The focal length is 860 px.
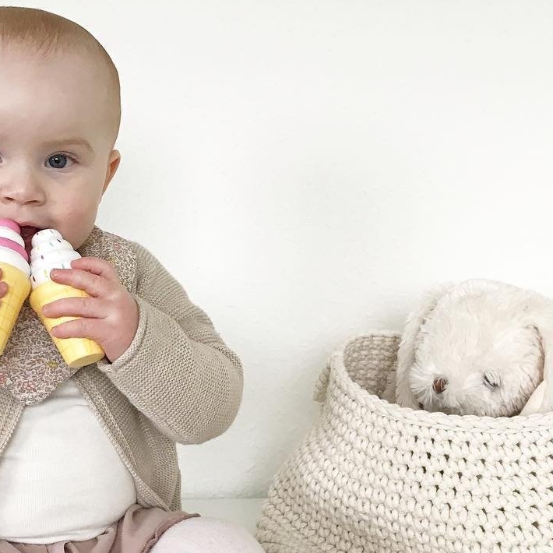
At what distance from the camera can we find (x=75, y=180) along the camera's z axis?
0.77 meters

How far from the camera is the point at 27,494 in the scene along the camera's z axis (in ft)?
2.53

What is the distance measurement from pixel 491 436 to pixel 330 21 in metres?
0.63

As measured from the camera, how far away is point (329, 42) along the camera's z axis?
121 centimetres

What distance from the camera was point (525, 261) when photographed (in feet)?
4.24

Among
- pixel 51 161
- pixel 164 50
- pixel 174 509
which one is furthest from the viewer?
pixel 164 50

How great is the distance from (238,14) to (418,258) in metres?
0.43

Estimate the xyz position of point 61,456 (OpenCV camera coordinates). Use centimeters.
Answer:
(-20, 17, 79)

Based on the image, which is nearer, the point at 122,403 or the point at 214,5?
the point at 122,403

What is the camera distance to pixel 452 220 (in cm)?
127

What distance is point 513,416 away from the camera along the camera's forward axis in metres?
1.00

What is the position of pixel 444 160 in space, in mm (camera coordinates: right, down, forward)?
(242, -167, 1254)

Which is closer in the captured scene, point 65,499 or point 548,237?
point 65,499

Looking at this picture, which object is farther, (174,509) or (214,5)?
(214,5)

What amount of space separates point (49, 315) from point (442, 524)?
1.50ft

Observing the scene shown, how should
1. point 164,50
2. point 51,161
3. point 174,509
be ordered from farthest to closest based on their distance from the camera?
point 164,50, point 174,509, point 51,161

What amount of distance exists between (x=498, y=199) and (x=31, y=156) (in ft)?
2.46

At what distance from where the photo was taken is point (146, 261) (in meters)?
0.91

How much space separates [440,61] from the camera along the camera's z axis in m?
1.23

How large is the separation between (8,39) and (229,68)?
0.49 meters

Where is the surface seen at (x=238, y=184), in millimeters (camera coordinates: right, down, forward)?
(-53, -129, 1215)

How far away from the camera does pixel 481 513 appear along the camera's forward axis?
872 mm

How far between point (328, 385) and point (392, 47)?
0.49 meters
